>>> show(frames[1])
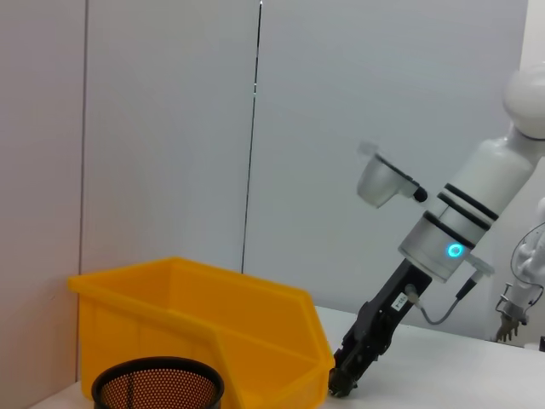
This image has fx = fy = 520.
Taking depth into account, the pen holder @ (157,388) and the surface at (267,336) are 17.1 centimeters apart.
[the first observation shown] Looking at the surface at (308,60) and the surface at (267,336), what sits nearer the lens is the surface at (267,336).
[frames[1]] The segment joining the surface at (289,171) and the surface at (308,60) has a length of 18.3 centimeters.
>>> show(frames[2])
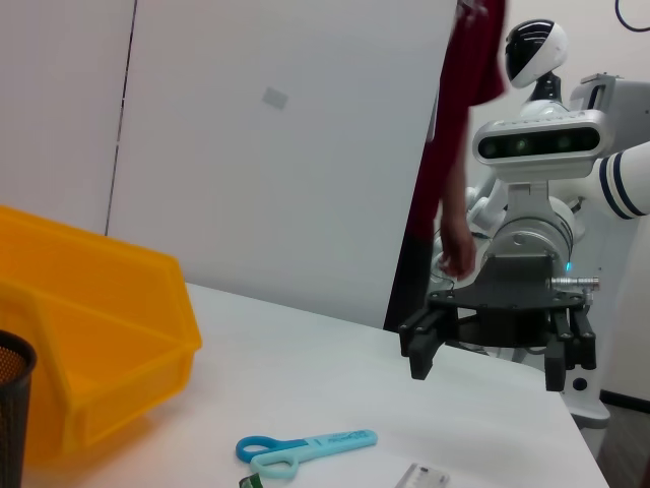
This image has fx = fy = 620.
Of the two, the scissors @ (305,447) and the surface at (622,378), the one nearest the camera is the scissors @ (305,447).
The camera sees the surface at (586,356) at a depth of 40.9 centimeters.
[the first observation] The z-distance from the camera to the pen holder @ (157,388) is 37.3 centimeters.
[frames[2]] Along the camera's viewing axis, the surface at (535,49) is 191.8 centimeters out.
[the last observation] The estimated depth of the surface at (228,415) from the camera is 50.4 centimeters.
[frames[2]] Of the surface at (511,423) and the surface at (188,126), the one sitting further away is the surface at (188,126).
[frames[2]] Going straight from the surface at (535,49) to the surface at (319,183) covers 139.4 centimeters.
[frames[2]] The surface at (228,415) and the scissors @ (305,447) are 7.8 centimeters apart.
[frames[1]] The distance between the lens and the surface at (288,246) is 88.5 centimeters.
